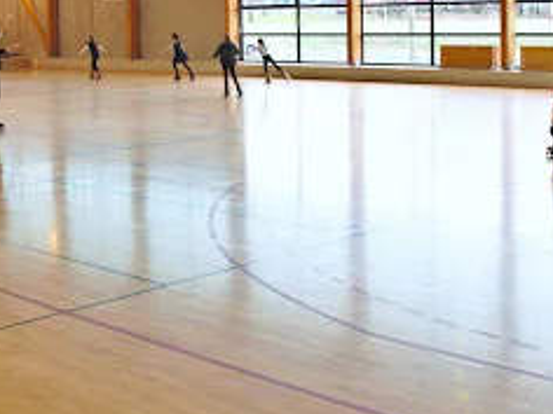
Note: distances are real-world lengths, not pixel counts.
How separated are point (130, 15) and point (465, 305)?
30.0 m

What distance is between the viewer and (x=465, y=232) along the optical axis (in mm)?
9300

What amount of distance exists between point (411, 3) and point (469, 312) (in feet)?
75.2

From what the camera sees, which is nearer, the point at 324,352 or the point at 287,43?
the point at 324,352

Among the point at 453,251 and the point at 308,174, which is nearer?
the point at 453,251

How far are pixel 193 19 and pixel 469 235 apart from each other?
25787 millimetres

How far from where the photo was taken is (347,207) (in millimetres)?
10573

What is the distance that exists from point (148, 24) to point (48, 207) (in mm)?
25607

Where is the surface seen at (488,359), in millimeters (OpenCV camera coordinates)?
(1215, 861, 6075)

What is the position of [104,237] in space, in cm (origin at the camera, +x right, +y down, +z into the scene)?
(-157, 27, 940)

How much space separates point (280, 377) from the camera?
19.2 feet

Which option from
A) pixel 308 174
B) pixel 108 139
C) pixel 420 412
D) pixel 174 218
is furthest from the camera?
pixel 108 139

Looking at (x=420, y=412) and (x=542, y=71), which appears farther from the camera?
(x=542, y=71)

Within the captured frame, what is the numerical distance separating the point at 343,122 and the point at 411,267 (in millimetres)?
10443

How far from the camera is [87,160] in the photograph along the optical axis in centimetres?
1430

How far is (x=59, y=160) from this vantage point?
14.3 meters

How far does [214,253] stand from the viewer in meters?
8.71

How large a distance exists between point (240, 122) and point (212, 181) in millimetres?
6570

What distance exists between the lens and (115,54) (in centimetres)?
3674

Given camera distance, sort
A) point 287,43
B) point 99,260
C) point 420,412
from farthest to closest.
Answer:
point 287,43 > point 99,260 > point 420,412

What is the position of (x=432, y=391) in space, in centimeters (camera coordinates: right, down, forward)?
(82, 96, 559)

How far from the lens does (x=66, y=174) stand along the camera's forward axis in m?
13.1

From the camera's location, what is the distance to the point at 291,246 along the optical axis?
8892 mm
